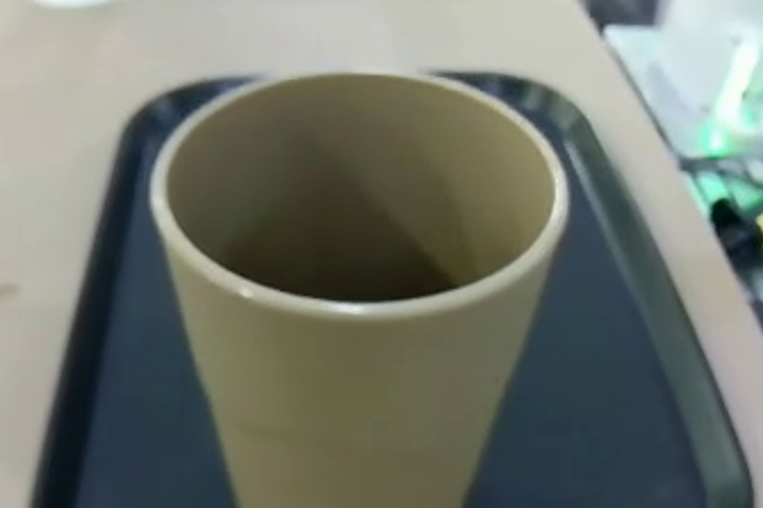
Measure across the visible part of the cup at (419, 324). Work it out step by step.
True size ≈ 7.4 cm
Opposite edges: (204, 384), (542, 291)
Apparent size = sqrt((542 - 204)^2 + (384 - 291)^2) = 351 px
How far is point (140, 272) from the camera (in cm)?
38.0
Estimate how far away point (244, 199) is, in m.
0.203
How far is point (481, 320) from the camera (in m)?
0.146
